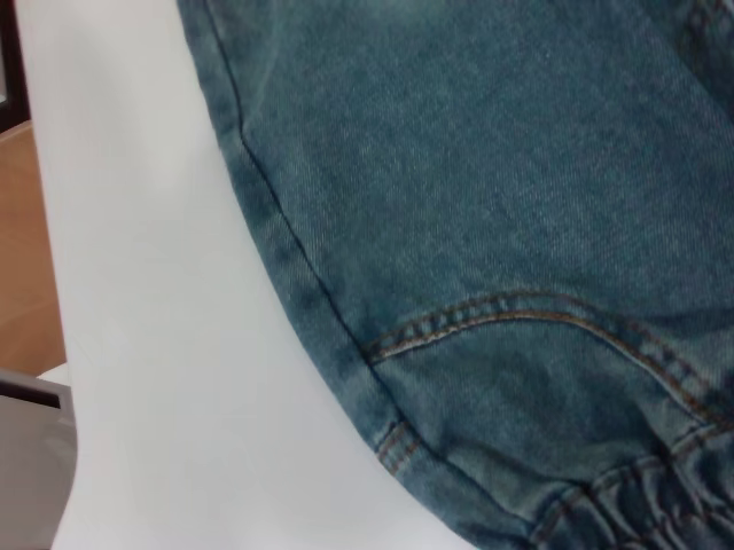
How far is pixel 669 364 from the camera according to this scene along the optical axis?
0.794 ft

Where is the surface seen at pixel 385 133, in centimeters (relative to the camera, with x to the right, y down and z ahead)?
(0.5, -6.0, 29.1)

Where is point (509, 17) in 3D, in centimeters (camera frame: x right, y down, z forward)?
(5.4, -10.4, 28.1)

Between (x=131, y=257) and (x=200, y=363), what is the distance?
6.6 centimetres

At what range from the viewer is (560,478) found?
0.809 feet

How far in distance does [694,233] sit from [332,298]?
140 mm

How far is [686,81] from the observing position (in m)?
0.258

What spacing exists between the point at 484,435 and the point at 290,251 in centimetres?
11.3

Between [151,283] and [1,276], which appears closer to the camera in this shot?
[151,283]

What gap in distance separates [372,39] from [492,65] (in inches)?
2.12

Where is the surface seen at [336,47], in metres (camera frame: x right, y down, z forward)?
(-0.017, -0.100, 0.303)

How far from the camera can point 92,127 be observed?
35.7 cm

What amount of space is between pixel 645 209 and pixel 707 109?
4.2 centimetres

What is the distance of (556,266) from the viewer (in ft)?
0.850

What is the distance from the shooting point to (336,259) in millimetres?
290

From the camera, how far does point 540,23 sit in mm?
277

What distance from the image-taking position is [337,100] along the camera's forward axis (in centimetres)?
29.8

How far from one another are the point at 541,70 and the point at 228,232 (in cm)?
15.4

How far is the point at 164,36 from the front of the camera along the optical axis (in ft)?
1.161

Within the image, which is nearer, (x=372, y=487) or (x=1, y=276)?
(x=372, y=487)
